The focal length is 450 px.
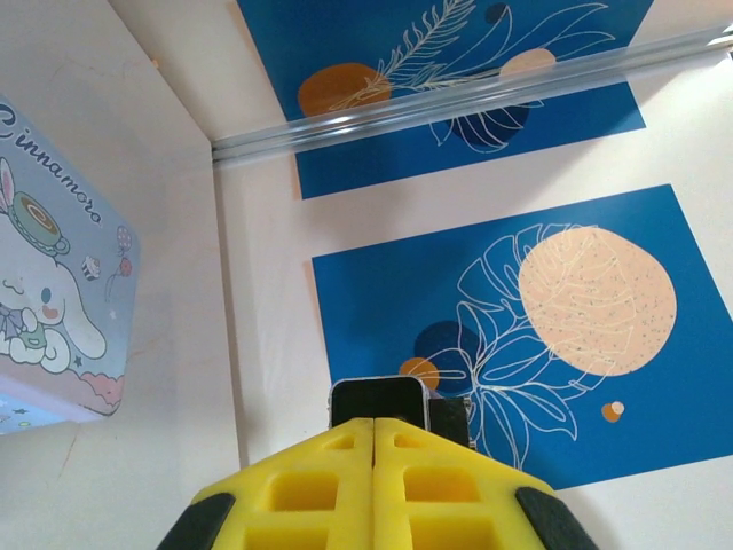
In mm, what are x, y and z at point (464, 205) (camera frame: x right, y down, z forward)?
(167, -118, 773)

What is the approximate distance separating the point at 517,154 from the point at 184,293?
594 mm

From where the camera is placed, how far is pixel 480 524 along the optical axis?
2.31 inches

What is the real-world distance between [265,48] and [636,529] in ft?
2.75

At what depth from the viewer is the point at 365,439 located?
0.264 ft

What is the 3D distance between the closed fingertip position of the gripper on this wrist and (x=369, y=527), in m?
0.03

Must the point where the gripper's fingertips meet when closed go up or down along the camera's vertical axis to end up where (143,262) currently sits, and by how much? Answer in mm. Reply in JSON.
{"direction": "up", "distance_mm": 47}

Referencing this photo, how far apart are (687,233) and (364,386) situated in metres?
0.74

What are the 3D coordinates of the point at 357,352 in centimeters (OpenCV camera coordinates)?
(-1.5, 12.3, 71.0)

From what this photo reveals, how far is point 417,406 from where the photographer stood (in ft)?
0.63

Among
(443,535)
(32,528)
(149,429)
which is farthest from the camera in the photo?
(149,429)

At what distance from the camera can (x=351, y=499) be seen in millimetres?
64

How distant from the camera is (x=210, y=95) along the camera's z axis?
703 mm

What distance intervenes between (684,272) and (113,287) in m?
0.78

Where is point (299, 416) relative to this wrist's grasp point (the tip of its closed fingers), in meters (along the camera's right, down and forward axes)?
(-0.105, 0.182, 0.594)

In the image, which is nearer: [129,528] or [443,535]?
[443,535]

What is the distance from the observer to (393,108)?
813 millimetres

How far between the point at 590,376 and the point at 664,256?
0.23 meters

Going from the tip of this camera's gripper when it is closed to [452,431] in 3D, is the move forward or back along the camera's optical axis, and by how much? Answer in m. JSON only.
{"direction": "forward", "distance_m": 0.094}

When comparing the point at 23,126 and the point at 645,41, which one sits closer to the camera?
the point at 23,126

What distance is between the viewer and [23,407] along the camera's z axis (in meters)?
0.21

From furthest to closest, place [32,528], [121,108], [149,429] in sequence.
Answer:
[121,108] → [149,429] → [32,528]

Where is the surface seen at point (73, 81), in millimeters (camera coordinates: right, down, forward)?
(-265, -174, 403)

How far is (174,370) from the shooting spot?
1.553 ft

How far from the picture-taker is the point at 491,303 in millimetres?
716

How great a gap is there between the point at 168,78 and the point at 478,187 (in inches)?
20.36

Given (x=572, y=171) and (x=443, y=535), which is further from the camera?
(x=572, y=171)
